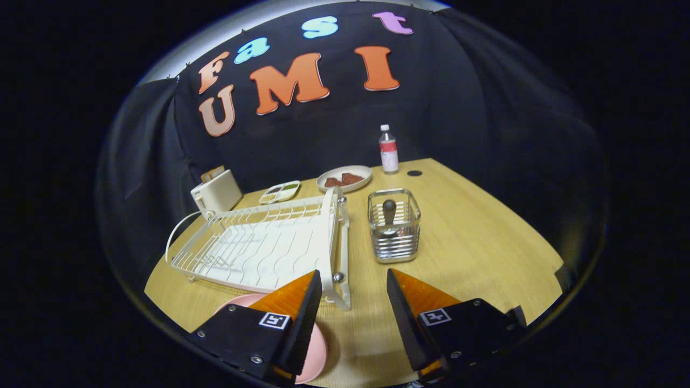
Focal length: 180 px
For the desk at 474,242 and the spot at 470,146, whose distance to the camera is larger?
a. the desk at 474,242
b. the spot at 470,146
b

